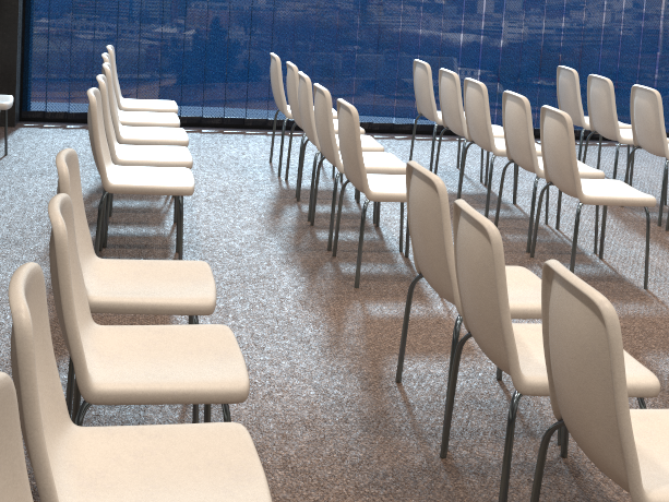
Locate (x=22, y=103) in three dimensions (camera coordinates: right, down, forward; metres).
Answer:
(-2.87, -1.33, 8.55)

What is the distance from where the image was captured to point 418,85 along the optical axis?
738cm

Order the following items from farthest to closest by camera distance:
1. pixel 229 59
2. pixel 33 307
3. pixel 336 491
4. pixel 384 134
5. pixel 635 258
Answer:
pixel 384 134 > pixel 229 59 > pixel 635 258 > pixel 336 491 > pixel 33 307

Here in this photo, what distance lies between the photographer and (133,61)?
28.1 ft

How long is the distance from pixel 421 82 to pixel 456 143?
184 cm

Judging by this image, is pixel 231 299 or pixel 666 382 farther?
pixel 231 299

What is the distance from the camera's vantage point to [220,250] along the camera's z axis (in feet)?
17.4

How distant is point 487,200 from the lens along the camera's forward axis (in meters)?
6.26

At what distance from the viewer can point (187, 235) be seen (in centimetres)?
553

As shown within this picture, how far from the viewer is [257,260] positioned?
5.18m

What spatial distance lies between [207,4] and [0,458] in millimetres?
7401

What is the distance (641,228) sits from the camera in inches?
255

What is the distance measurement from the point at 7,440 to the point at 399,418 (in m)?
2.13

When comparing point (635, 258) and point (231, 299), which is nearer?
point (231, 299)

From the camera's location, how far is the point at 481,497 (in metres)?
3.14

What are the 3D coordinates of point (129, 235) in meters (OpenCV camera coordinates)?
(-1.16, -0.09, 5.44)

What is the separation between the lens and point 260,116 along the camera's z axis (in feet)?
29.3

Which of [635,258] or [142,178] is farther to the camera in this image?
[635,258]

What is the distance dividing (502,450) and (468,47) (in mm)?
6317

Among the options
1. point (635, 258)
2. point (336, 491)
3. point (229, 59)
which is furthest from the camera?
point (229, 59)

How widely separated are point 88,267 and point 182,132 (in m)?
2.81

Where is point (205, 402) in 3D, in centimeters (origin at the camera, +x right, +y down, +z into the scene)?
(-33, 38, 257)

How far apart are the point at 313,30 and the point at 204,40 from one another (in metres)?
1.04
